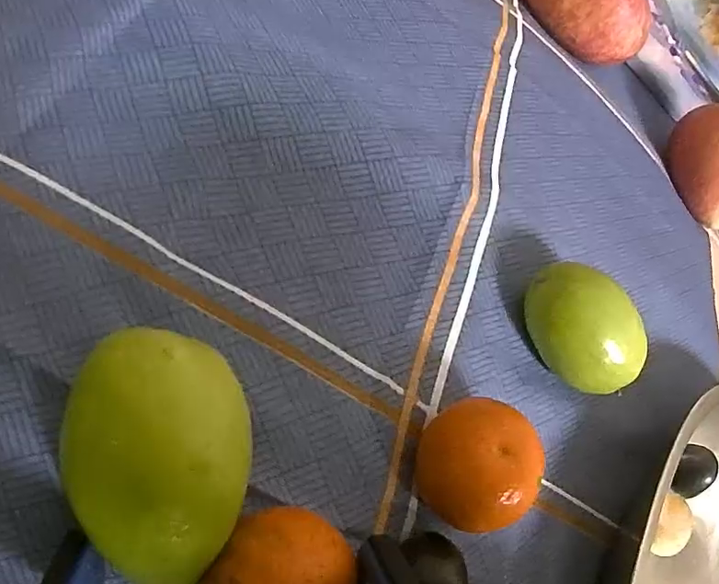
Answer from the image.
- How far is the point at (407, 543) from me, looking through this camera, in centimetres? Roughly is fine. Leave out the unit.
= 14
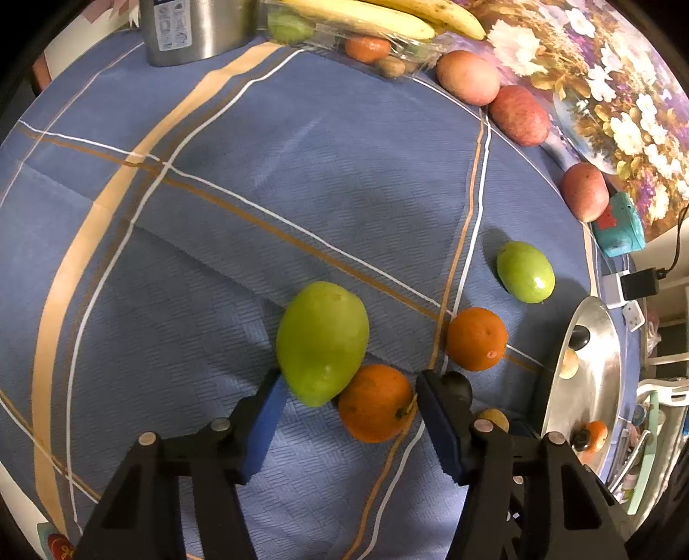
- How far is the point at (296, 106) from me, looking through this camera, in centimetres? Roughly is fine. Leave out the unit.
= 15
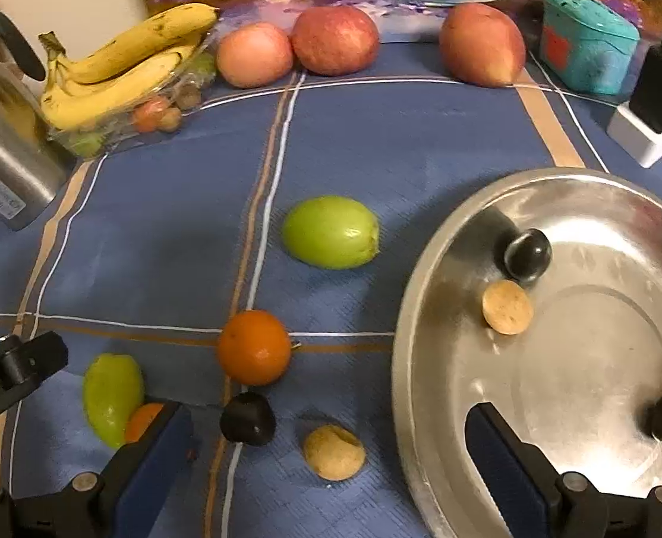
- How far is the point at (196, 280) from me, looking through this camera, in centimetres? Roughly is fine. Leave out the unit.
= 21
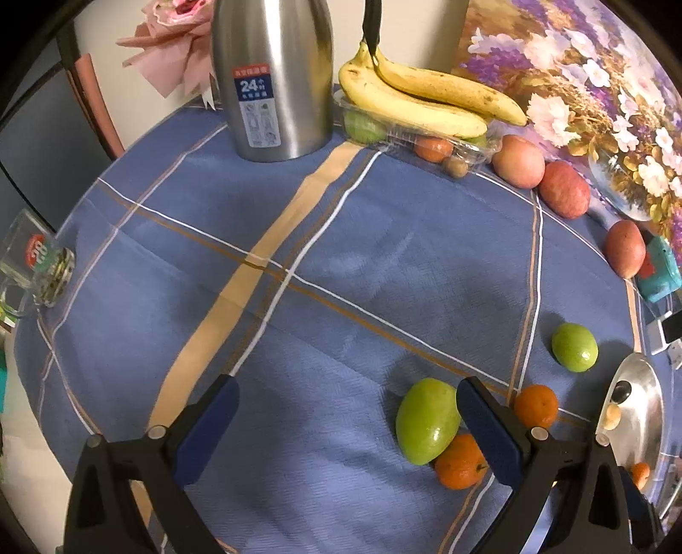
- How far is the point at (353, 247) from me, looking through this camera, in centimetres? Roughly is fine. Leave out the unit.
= 20
